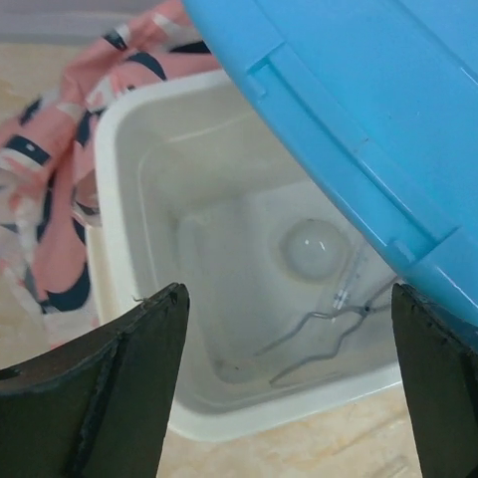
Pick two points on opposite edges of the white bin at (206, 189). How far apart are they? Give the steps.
Actual span ≈ 22.9 cm
Edge pixels: (149, 87), (290, 421)
Apparent span = √((290 - 149)² + (421 - 87)²) = 363 px
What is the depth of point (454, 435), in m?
0.093
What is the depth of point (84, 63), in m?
0.414
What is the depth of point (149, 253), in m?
0.301
